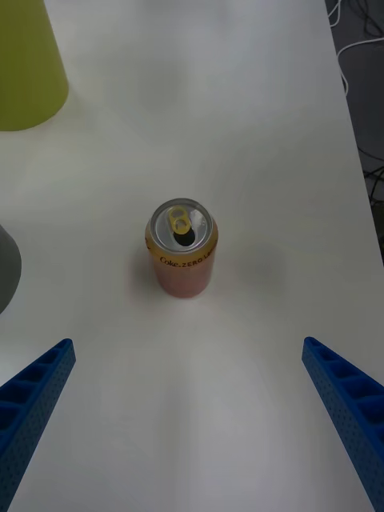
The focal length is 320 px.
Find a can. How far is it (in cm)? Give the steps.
Pixel: (182, 257)
Edge pixels: (147, 248), (215, 248)
Apparent size = 215 − 147 = 68 px
Real size ≈ 5.9 cm
Distance from the camera = focal length × real size ÷ apparent size = 320 × 5.9 ÷ 68 = 27.8 cm
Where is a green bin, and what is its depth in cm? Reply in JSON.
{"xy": [29, 69], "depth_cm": 41.6}
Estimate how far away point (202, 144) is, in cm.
46.0
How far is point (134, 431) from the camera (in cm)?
31.4
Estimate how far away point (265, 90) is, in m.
0.50
